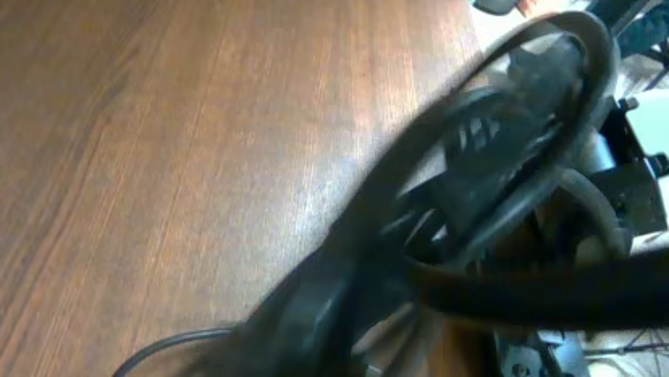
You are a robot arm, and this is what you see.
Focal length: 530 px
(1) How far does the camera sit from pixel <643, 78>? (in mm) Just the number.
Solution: 2257
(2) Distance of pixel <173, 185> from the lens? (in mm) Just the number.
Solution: 419
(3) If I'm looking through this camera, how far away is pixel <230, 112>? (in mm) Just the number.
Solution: 481
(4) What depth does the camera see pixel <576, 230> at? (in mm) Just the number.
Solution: 332
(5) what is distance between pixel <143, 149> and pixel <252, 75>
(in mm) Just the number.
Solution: 143
